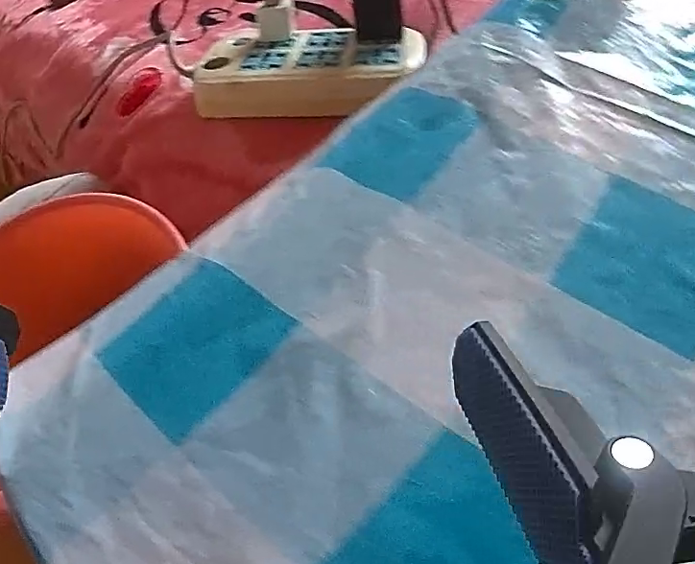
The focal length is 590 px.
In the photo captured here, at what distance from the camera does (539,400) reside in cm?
9.3

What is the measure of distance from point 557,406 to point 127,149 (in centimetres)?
45.2

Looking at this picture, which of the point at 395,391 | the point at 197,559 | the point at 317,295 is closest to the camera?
the point at 197,559

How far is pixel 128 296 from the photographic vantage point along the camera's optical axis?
220mm

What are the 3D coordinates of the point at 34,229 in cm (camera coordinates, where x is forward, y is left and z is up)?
(36.5, 21.3, 3.1)

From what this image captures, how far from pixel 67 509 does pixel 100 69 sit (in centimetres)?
49.6

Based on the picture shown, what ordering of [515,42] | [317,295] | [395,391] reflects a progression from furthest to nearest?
1. [515,42]
2. [317,295]
3. [395,391]

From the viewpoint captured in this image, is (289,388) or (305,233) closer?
(289,388)

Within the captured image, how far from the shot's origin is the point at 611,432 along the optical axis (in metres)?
0.15

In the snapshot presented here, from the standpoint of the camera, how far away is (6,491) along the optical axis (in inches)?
6.47

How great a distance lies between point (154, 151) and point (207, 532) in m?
0.36

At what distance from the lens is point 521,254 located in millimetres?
189

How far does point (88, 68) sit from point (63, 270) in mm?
268

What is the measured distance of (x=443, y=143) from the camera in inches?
8.69

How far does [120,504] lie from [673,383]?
165 mm

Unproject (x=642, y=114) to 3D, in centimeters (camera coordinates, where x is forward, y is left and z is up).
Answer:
(21.3, -12.3, 6.1)

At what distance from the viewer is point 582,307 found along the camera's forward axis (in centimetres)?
17.5

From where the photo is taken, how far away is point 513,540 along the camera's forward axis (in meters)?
0.14

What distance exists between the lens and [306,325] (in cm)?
18.7

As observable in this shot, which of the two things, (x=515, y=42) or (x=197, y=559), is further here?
(x=515, y=42)

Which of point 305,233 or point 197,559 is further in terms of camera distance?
point 305,233

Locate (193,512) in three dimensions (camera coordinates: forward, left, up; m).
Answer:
(0.158, 0.041, -0.068)

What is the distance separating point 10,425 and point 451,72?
223 millimetres
